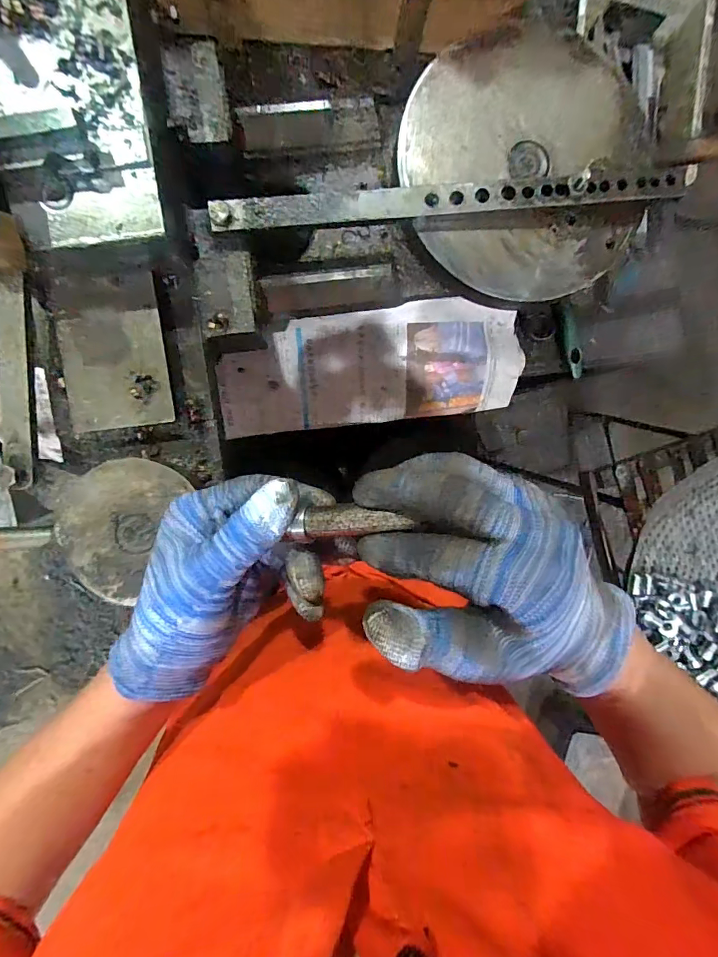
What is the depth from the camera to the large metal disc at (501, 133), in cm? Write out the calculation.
Opposite edges: (528, 19), (528, 303)
Physical size parallel to the image plane ≈ 20.4 cm
Size in pixels = 303 - 19 = 284 px
Focal length ≈ 440 px
Depth = focal length × physical size / size in pixels = 440 × 20.4 / 284 = 31.6 cm
